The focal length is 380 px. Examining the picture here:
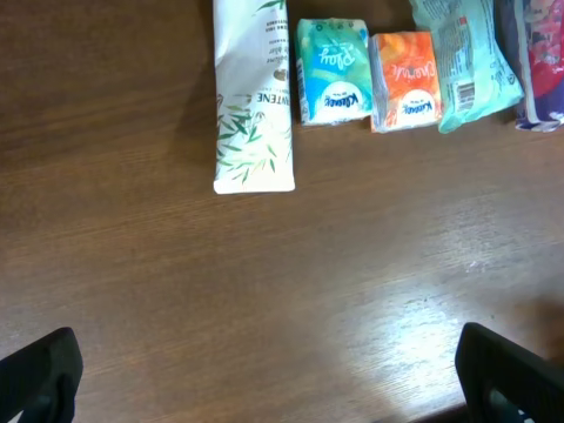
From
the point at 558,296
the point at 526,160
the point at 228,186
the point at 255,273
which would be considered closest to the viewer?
the point at 228,186

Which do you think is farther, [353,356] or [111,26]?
[353,356]

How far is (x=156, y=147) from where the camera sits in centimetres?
28.9

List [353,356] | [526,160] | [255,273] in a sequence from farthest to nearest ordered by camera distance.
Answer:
[526,160] → [353,356] → [255,273]

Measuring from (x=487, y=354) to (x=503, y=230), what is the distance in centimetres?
33.6

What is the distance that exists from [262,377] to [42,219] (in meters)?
0.216

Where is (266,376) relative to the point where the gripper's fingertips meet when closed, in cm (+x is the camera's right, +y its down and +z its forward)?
(-1.0, 10.8, 23.2)

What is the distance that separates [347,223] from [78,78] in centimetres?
23.9

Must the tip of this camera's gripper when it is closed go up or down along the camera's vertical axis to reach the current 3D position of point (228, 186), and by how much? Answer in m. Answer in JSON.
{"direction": "up", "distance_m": 0.052}

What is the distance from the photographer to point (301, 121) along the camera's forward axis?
314 mm

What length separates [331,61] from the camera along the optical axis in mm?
284

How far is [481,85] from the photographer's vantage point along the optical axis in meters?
0.307

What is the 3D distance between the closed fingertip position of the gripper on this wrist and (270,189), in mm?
204

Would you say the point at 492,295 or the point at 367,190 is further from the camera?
the point at 492,295

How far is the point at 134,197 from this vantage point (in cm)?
28.8

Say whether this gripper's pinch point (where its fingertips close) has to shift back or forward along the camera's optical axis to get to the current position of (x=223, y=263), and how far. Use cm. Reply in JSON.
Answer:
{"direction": "forward", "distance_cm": 21.4}

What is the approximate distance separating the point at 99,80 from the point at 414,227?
0.286 metres

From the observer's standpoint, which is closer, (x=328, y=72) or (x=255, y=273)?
(x=328, y=72)

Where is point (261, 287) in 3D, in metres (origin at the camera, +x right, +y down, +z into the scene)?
(-0.017, 0.063, 0.319)

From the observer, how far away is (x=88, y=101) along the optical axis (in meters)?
0.274

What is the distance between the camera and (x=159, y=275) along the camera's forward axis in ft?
0.976

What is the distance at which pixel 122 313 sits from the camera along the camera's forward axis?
0.293m

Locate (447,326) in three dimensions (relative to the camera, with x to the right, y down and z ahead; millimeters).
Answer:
(158, 110, 368)

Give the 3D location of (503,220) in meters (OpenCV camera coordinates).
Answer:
(0.214, 0.009, 0.372)

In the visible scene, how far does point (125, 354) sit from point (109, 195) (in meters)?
0.125

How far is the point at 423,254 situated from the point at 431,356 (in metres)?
0.101

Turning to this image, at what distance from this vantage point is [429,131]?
34.4 cm
